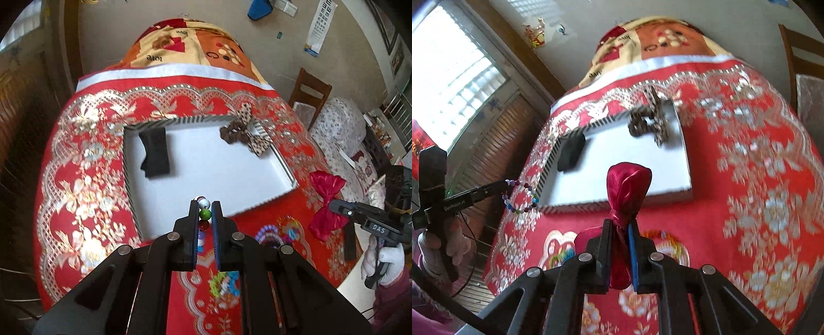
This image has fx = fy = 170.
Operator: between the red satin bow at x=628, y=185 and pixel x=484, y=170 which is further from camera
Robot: pixel x=484, y=170
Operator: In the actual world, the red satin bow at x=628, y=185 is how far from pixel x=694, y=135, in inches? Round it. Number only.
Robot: 9
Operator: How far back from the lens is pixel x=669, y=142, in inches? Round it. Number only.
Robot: 12
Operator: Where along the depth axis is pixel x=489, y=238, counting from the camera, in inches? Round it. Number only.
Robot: 19
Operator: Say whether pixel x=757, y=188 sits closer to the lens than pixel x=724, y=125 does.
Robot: yes
